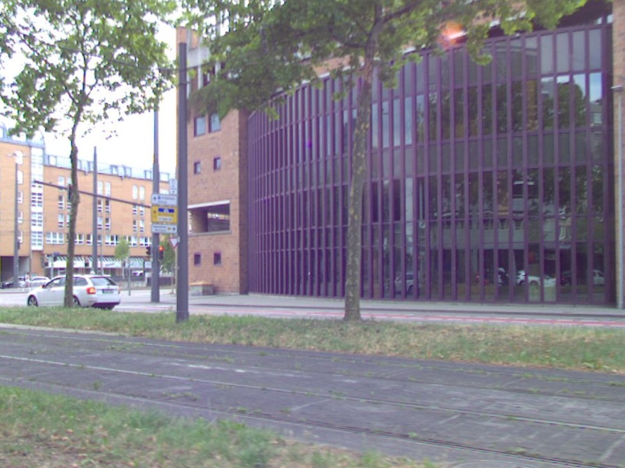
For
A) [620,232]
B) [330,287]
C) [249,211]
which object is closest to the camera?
[620,232]

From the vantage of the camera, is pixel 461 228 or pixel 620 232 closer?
pixel 620 232

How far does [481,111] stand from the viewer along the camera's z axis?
33.3 meters

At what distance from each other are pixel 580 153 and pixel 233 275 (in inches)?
942

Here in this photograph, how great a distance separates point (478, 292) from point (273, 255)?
43.5 ft

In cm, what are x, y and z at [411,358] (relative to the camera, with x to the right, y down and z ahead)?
(157, 199, 1192)

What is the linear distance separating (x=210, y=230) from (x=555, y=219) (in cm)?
2996

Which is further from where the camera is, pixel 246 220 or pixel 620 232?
pixel 246 220

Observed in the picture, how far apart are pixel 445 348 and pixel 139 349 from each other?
563 centimetres

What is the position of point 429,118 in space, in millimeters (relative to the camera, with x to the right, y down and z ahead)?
(5302, -5266, 34633)

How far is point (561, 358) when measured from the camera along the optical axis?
11337mm

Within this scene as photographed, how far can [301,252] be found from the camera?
39.4 m

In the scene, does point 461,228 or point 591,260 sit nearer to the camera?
point 591,260

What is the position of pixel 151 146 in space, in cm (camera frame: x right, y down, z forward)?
(-954, -503, 4123)

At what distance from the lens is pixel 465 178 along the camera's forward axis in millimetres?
37384

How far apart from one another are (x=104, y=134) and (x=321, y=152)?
17.7m

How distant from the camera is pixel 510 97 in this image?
32863 mm

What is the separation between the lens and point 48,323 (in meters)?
19.3

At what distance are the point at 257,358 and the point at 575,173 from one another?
2931 cm

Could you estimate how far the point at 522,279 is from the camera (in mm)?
32356

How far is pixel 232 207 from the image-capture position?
4847cm

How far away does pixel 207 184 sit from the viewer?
5049cm

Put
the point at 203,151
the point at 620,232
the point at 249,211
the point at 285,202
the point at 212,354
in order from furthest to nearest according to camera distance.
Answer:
the point at 203,151, the point at 249,211, the point at 285,202, the point at 620,232, the point at 212,354
